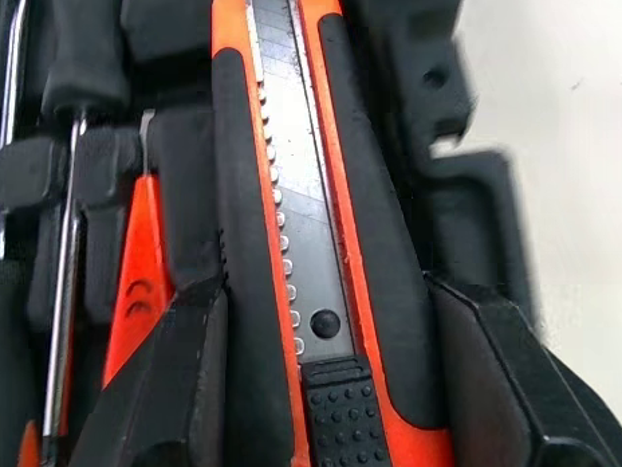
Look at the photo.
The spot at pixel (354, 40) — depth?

Close to 122 mm.

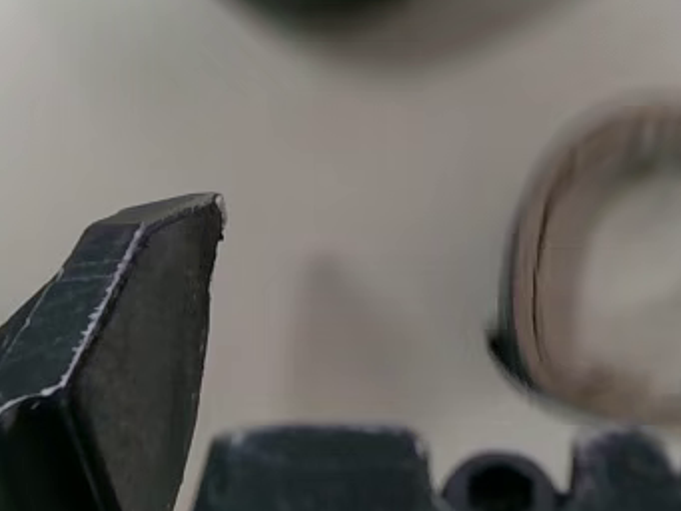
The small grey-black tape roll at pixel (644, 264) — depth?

Close to 120 mm.

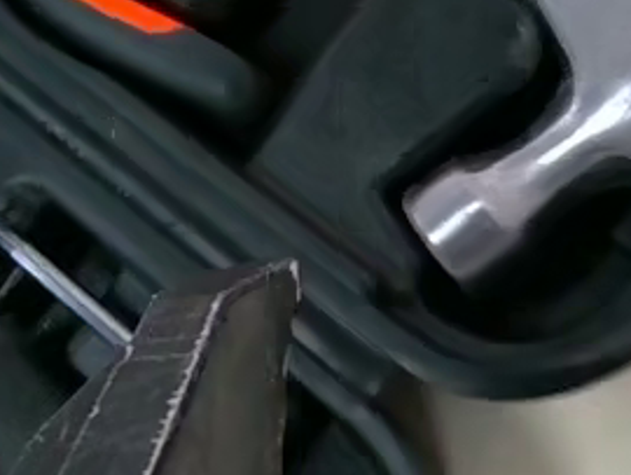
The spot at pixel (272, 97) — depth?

Close to 167 mm.

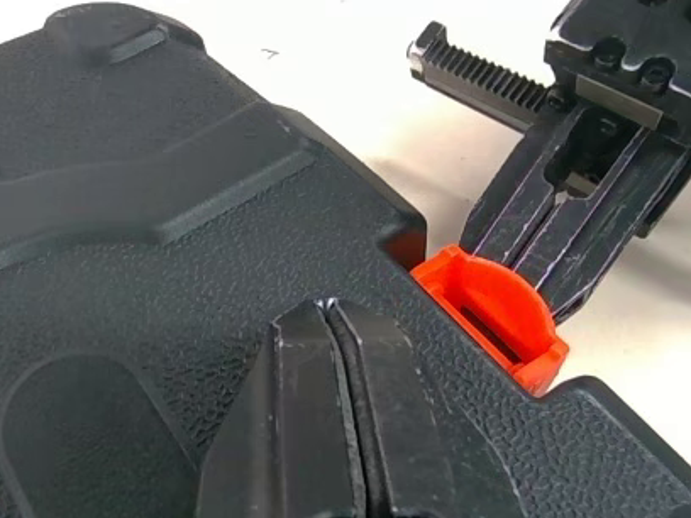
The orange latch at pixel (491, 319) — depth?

Close to 115 mm.

